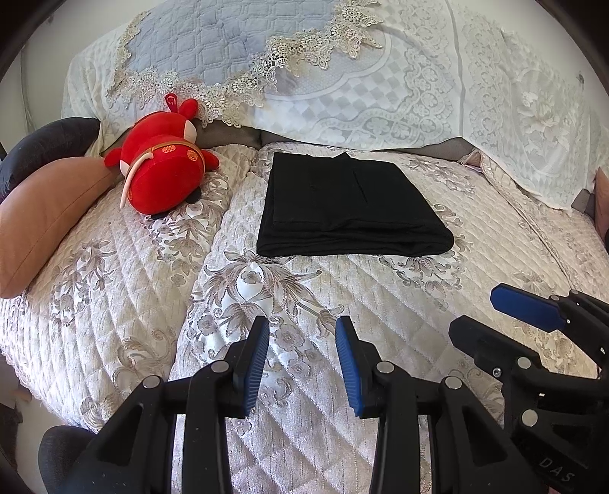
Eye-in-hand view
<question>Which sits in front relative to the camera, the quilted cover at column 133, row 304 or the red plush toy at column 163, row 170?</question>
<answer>the quilted cover</answer>
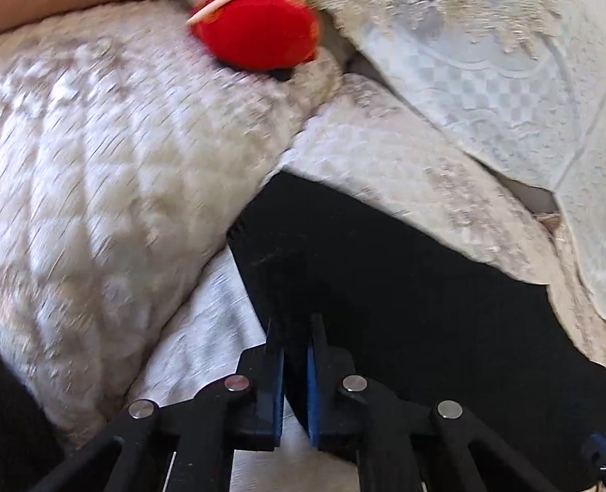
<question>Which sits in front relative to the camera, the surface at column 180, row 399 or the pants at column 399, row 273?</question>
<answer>the surface at column 180, row 399</answer>
